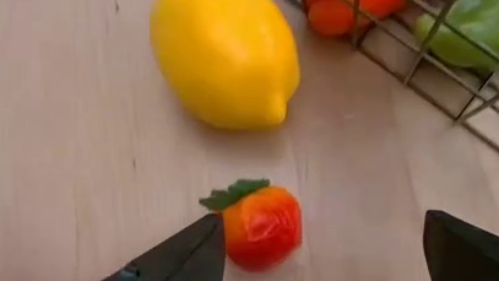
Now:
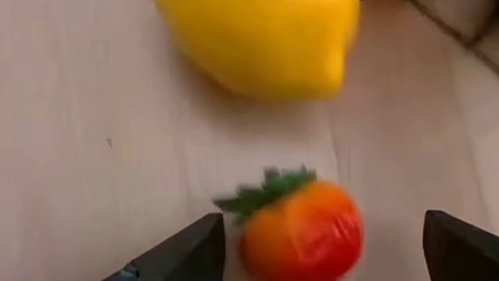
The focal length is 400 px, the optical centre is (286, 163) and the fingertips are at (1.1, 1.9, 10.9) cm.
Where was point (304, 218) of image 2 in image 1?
[252, 211]
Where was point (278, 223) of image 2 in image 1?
[237, 216]
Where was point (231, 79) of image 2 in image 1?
[210, 117]
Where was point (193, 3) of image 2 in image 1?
[178, 67]
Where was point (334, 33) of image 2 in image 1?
[274, 84]
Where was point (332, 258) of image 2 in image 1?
[275, 241]
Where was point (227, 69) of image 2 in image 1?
[206, 111]
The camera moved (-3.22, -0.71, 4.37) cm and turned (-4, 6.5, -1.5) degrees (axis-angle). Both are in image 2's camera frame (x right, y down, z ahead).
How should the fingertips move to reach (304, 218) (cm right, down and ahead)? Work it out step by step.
In image 1: (252, 211)
Lens distortion: small
Corrected for the turn = (252, 211) rotated by (4, -6.5, 1.5) degrees = (205, 182)
Disparity in x = 205 - 304 = -99 px
Pixels from centre = 205 - 286 = -81 px
Depth = (focal length * move right - pixels from centre * move ahead) / disparity = (400 * (-3.22) - (-81) * 4.37) / (-99) = (-1288 - (-353.97)) / (-99) = -934.03 / (-99) = 9.4 cm
Right of the camera = (x - centre x) * depth / focal length = (304 - 286) * 9.4 / 400 = 0.4 cm
Down from the camera = (y - centre y) * depth / focal length = (218 - 163) * 9.4 / 400 = 1.3 cm
From the fingertips = (right, down, depth) - fingertips = (0.4, 1.3, 9.4) - (1.1, 1.9, 10.9) = (-0.7, -0.6, -1.5) cm
Between the fingers? maybe
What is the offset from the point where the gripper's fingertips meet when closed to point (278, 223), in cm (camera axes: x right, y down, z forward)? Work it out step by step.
In image 1: (237, 216)
Lens distortion: small
Corrected for the turn = (237, 216) rotated by (4, -6.5, 1.5) degrees = (190, 187)
Disparity in x = 190 - 278 = -88 px
Pixels from centre = 190 - 286 = -96 px
Depth = (focal length * move right - pixels from centre * move ahead) / disparity = (400 * (-3.22) - (-96) * 4.37) / (-88) = (-1288 - (-419.52)) / (-88) = -868.48 / (-88) = 9.9 cm
Right of the camera = (x - centre x) * depth / focal length = (278 - 286) * 9.9 / 400 = -0.2 cm
Down from the camera = (y - centre y) * depth / focal length = (223 - 163) * 9.9 / 400 = 1.5 cm
From the fingertips = (right, down, depth) - fingertips = (-0.2, 1.5, 9.9) - (1.1, 1.9, 10.9) = (-1.3, -0.4, -1.0) cm
Between the fingers? yes
